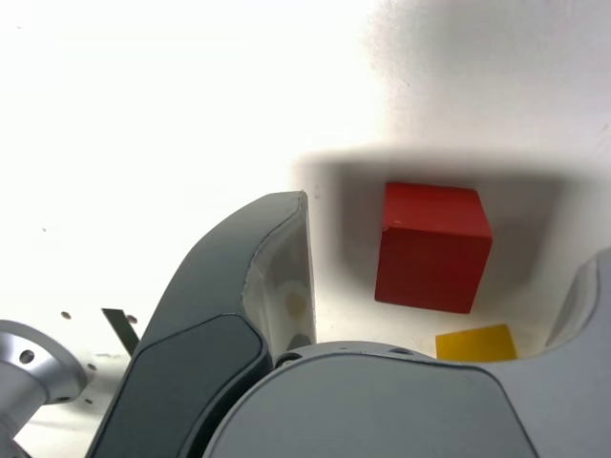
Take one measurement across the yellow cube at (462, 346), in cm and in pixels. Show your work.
Physical size ≈ 4.1 cm
Edges: (435, 350), (512, 341)
Size in pixels = √((512 − 435)² + (350 − 341)²) = 78 px
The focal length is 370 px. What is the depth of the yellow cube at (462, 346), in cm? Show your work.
Distance = focal length × physical size / size in pixels = 370 × 4.1 / 78 = 19.4 cm
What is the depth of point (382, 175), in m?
0.17
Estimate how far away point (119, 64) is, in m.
0.17
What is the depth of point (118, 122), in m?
0.19
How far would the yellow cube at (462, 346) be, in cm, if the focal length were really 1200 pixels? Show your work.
Distance = focal length × physical size / size in pixels = 1200 × 4.1 / 78 = 63.1 cm
